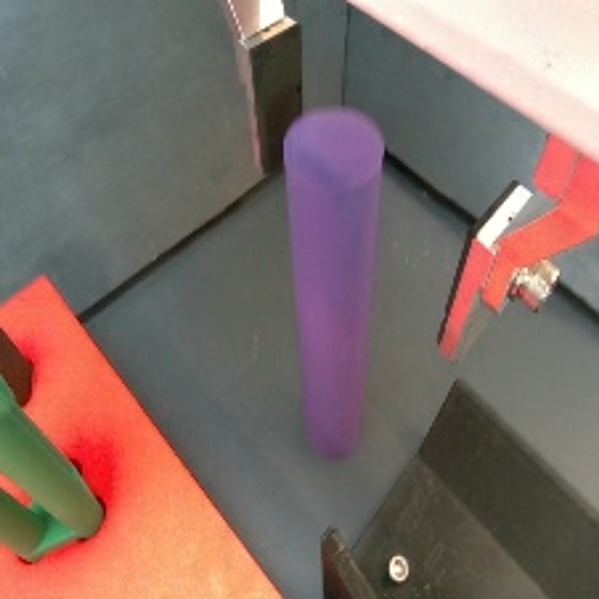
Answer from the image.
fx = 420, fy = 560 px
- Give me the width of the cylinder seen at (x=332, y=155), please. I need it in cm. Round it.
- 3 centimetres
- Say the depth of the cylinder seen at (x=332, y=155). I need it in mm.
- 131 millimetres
